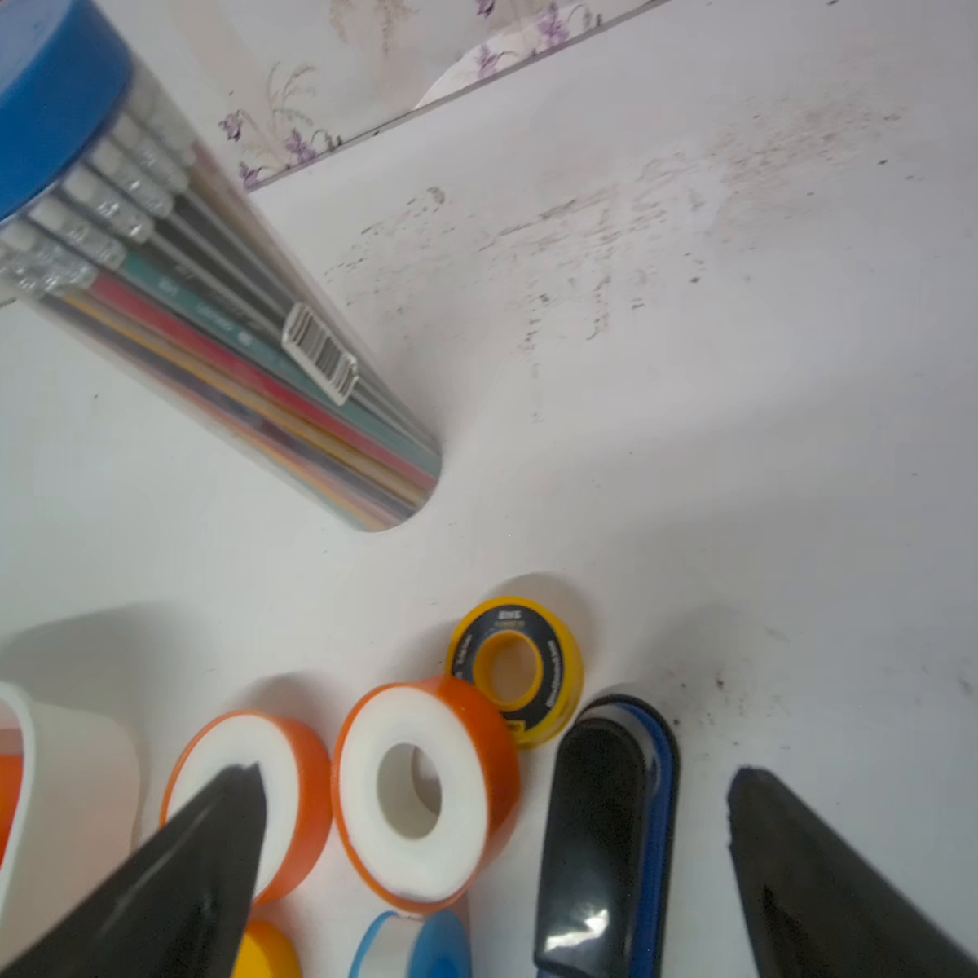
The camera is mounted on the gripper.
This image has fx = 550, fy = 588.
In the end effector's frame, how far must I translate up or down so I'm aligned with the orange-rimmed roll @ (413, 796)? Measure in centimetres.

11.6 down

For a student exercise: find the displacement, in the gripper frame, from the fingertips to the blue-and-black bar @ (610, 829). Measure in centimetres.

3.5 right, 6.1 down, 3.5 forward

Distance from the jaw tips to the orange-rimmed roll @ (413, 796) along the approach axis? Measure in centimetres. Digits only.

8.3

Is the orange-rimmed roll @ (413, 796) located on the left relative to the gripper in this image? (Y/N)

Y

